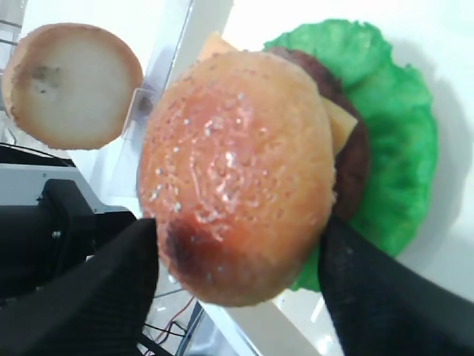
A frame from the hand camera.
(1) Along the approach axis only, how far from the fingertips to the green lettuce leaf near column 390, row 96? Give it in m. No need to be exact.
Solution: 0.03 m
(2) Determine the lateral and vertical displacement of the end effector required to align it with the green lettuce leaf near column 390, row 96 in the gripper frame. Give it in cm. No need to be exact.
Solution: right: 6 cm, up: 4 cm
